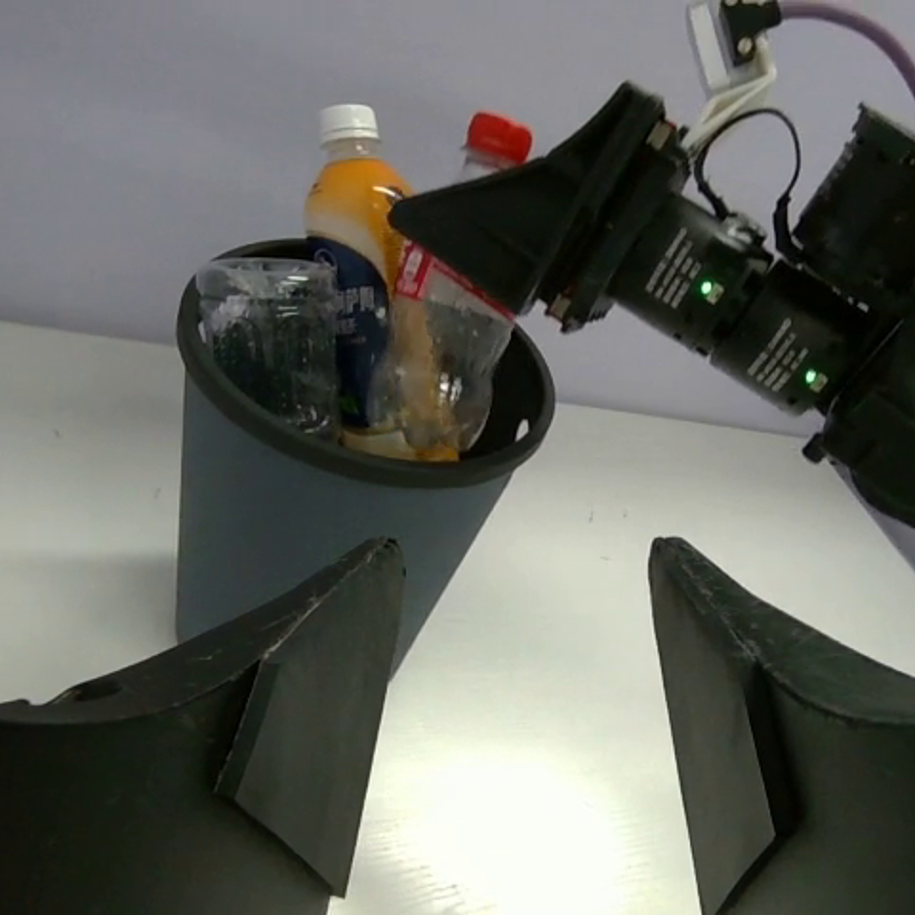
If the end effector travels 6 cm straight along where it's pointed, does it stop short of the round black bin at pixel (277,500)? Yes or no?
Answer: yes
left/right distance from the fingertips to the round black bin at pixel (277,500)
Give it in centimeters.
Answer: left 11.5 cm
